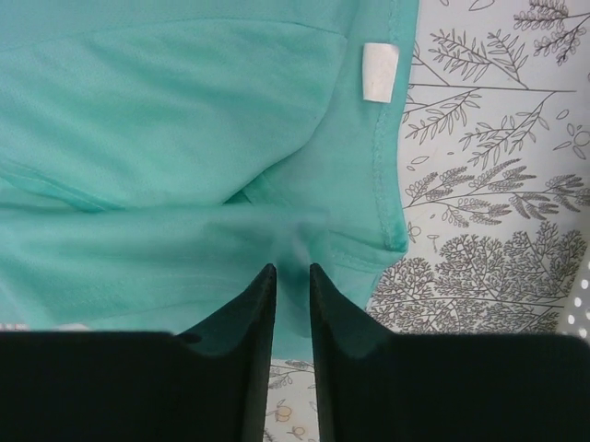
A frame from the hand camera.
In this image, the depth of the surface at [525, 255] is roughly 8 inches.
The surface at [104, 41] has a depth from the camera of 6 inches.
The distance from the camera to the surface at [157, 60] is 6 inches.
Looking through the camera, the surface at [227, 55] is about 7 inches away.
